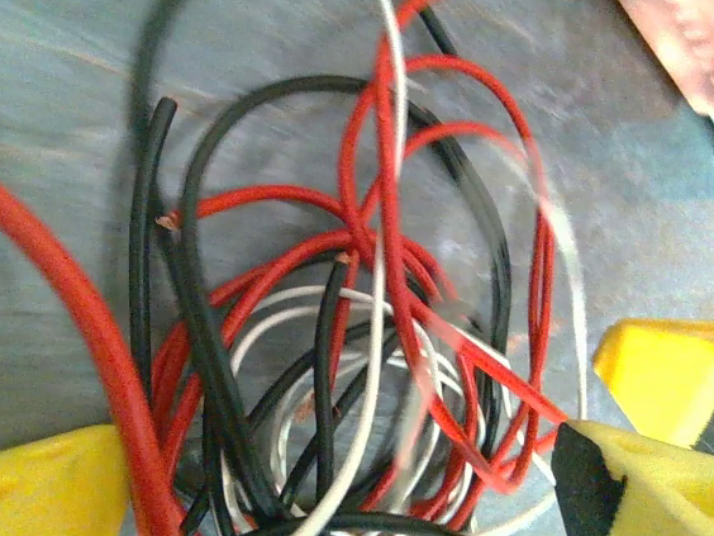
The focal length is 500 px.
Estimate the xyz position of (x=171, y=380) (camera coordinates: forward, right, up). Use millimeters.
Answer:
(92, -35, -21)

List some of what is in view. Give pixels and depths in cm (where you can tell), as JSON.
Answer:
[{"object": "cables", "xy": [365, 245]}, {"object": "thicker-looking red strand", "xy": [80, 313]}, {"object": "pink basket", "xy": [688, 23], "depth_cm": 20.2}]

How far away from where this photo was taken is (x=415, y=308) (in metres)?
0.120

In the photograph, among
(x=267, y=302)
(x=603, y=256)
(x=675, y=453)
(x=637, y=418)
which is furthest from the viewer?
(x=603, y=256)

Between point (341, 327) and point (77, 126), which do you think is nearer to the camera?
point (77, 126)

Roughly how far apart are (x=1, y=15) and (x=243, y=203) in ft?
0.161

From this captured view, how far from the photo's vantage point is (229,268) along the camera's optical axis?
104 millimetres

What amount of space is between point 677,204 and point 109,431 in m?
0.320

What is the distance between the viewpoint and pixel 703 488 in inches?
2.82

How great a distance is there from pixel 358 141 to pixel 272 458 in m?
0.077

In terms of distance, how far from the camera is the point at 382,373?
0.459ft

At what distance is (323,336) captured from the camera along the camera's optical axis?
0.103 meters

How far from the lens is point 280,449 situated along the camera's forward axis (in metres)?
0.111

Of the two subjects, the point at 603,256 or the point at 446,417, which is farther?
the point at 603,256

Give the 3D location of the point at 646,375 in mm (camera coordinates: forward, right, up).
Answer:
(132, 75, -28)

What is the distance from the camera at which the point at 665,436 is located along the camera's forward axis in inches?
4.87

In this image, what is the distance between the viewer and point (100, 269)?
86mm

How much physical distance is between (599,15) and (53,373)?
0.734 feet
